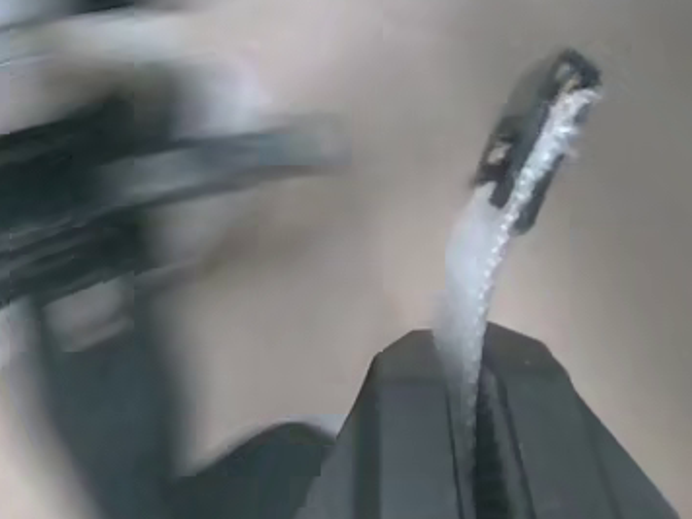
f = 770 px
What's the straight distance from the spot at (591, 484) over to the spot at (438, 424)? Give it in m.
Approximately 0.014 metres.

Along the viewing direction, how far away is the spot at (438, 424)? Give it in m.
It's roughly 0.068 metres from the lens.

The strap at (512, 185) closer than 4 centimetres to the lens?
no

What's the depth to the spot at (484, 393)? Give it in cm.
The camera is 7.2 centimetres from the spot at (484, 393).

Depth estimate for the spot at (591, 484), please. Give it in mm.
The depth is 62 millimetres.

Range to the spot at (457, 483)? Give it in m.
Its depth is about 0.064 metres.

